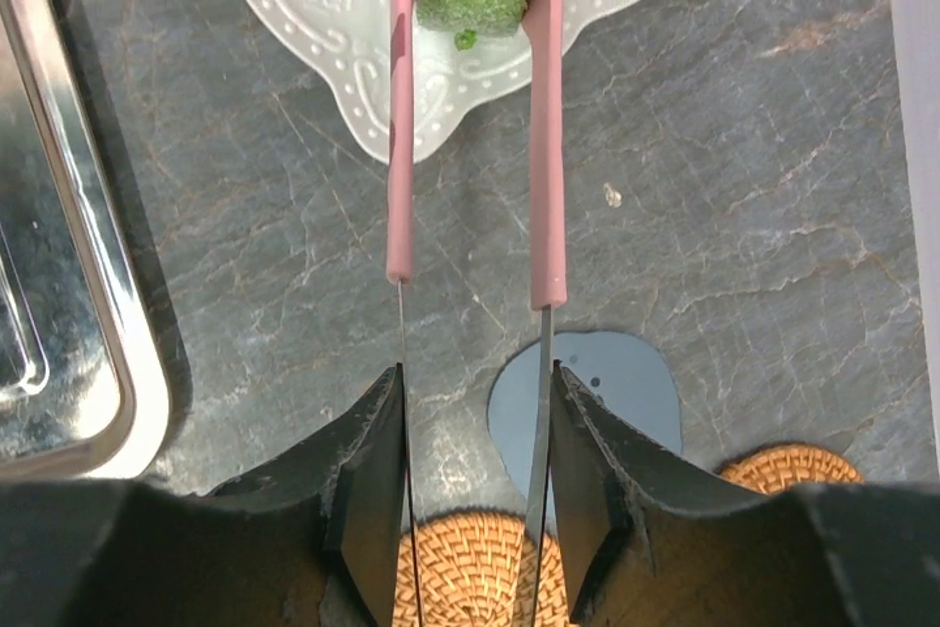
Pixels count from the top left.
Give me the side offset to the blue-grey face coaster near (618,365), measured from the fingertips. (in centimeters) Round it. 6 right
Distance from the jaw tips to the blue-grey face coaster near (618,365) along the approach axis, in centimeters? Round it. 5
